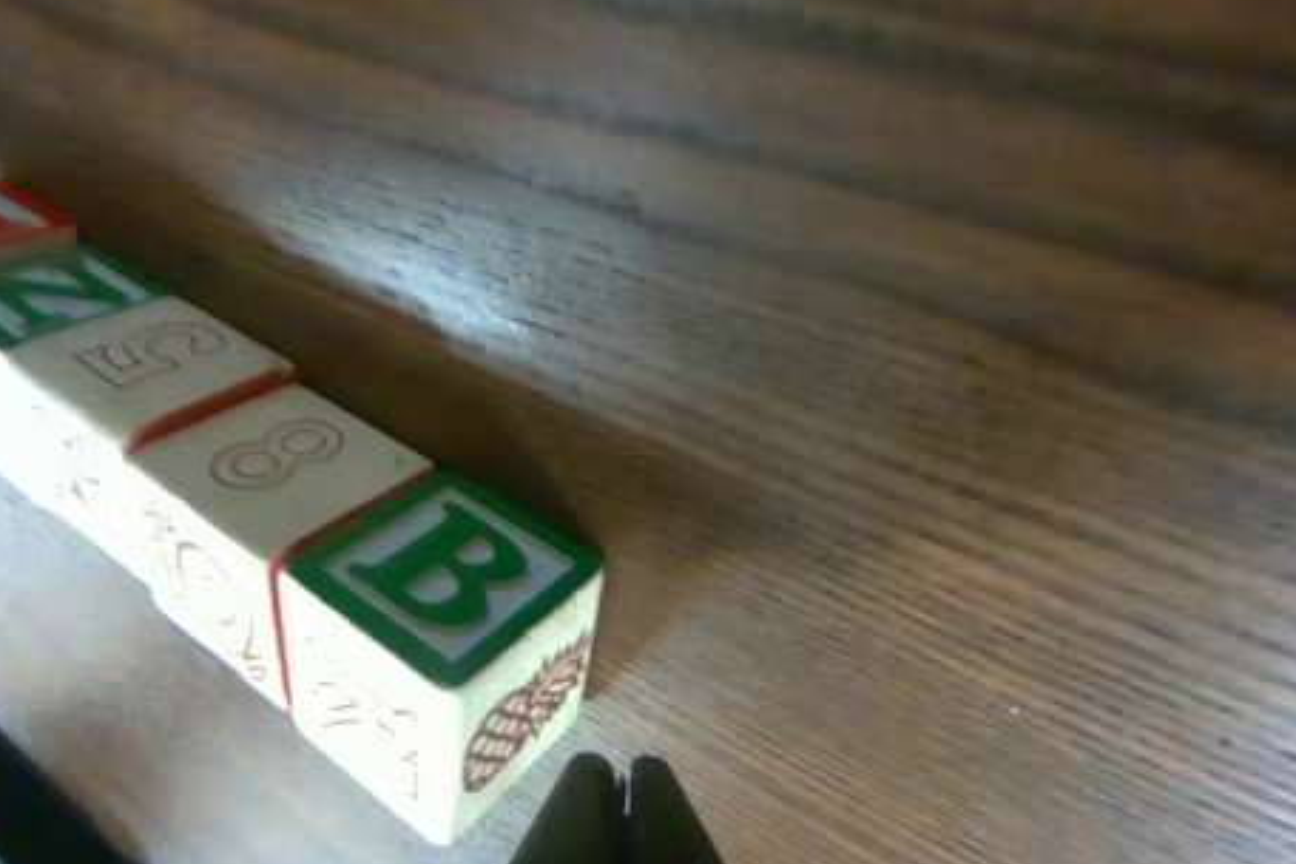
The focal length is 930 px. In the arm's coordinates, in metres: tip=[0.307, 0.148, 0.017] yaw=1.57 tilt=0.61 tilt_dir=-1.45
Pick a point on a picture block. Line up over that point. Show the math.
Picture block: pixel (441, 595)
Going straight down, the gripper lands at: (735, 664)
Offset right in the picture ≈ -0.030 m
Offset up in the picture ≈ 0.009 m
Picture right, in the arm's axes = (cos(yaw), sin(yaw)) = (cos(1.57), sin(1.57)) = (0.001, 1.000)
Picture up, in the arm's axes = (-sin(yaw), cos(yaw)) = (-1.000, 0.001)
Move = offset right × picture right + offset up × picture up = -0.030 × (0.001, 1.000) + 0.009 × (-1.000, 0.001) = (-0.009, -0.030) m
New position = tip + move = (0.307, 0.148) + (-0.009, -0.030) = (0.298, 0.118) m
Length of the move = √((-0.009)² + (-0.030)²) = 0.031 m
Lined up before moving (within 0.02 m)? 0.031 ≥ 0.02, so no
